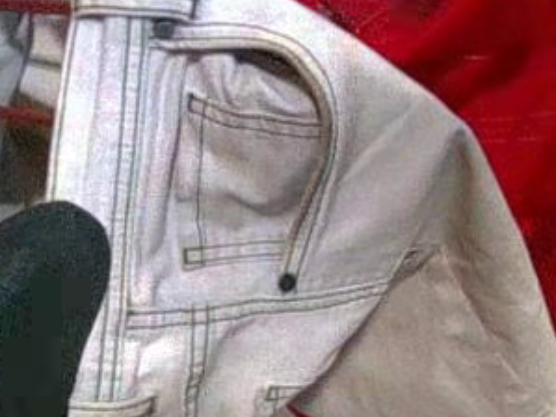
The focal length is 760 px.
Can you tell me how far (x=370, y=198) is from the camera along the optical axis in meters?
0.327

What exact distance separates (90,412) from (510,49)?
29.9cm

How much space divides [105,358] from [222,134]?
0.099 metres

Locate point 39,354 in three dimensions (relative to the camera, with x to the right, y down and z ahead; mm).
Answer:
(-25, 15, 79)

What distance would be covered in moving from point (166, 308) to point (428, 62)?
8.39 inches

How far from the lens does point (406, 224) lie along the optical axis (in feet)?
1.131

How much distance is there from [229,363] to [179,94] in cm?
11.5

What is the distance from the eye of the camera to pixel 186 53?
302 millimetres

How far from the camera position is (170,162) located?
1.022 feet

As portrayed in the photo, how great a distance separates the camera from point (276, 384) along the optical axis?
0.337 metres

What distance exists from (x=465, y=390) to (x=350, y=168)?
18.3 cm

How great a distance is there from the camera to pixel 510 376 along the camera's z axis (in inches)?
16.37

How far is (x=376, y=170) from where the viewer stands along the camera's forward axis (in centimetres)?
32.1

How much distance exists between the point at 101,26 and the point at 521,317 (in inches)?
9.95

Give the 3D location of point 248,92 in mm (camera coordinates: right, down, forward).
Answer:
(-12, -46, 301)

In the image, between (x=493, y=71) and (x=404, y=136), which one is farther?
(x=493, y=71)

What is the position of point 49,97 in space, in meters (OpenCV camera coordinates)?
(-0.113, -0.055, 0.376)

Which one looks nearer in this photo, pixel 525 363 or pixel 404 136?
pixel 404 136

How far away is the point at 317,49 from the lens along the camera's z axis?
295 mm

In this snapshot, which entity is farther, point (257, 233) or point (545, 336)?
point (545, 336)

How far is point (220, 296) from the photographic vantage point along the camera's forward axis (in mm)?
324
